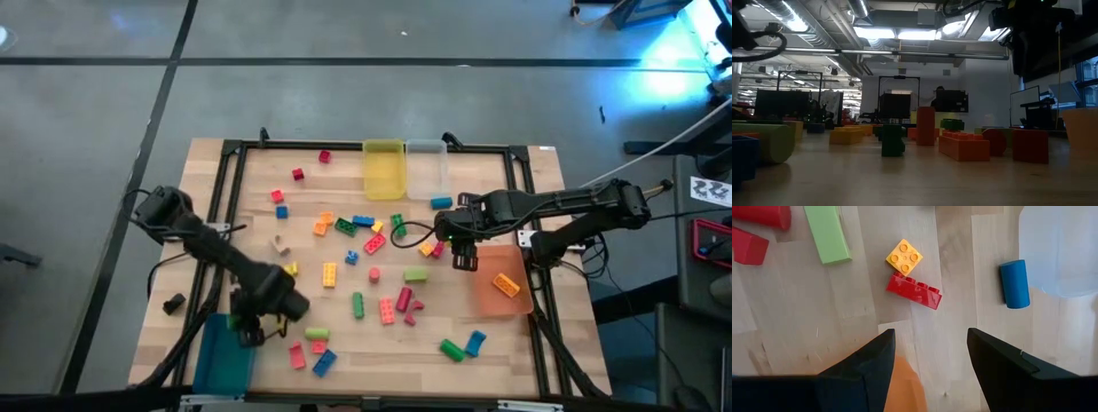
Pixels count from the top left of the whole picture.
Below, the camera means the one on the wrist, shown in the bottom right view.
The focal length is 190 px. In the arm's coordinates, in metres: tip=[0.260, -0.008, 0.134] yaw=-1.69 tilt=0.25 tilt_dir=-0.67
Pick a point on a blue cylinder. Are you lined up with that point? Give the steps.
Blue cylinder: pixel (1015, 283)
Going straight down, the gripper lands at: (908, 307)
Error right in the image ~ 0.139 m
Error up in the image ~ 0.033 m
Image right, in the arm's axes = (cos(yaw), sin(yaw)) = (cos(-1.69), sin(-1.69)) = (-0.119, -0.993)
Image up, in the arm's axes = (-sin(yaw), cos(yaw)) = (0.993, -0.119)
Move = error right * image right + error up * image up = 0.139 * (-0.119, -0.993) + 0.033 * (0.993, -0.119) = (0.016, -0.142) m
Target = tip + move = (0.260, -0.008) + (0.016, -0.142) = (0.276, -0.150) m
Length of the move = sqrt(0.016**2 + (-0.142)**2) = 0.143 m
Lined up (within 0.02 m)? 0.143 >= 0.02, so no
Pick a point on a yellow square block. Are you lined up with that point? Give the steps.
Yellow square block: pixel (904, 258)
Going straight down, the gripper lands at: (908, 307)
Error right in the image ~ -0.006 m
Error up in the image ~ 0.061 m
Image right, in the arm's axes = (cos(yaw), sin(yaw)) = (cos(-1.69), sin(-1.69)) = (-0.119, -0.993)
Image up, in the arm's axes = (-sin(yaw), cos(yaw)) = (0.993, -0.119)
Move = error right * image right + error up * image up = -0.006 * (-0.119, -0.993) + 0.061 * (0.993, -0.119) = (0.061, -0.001) m
Target = tip + move = (0.260, -0.008) + (0.061, -0.001) = (0.321, -0.009) m
Length of the move = sqrt(0.061**2 + (-0.001)**2) = 0.061 m
Lined up (within 0.02 m)? 0.061 >= 0.02, so no
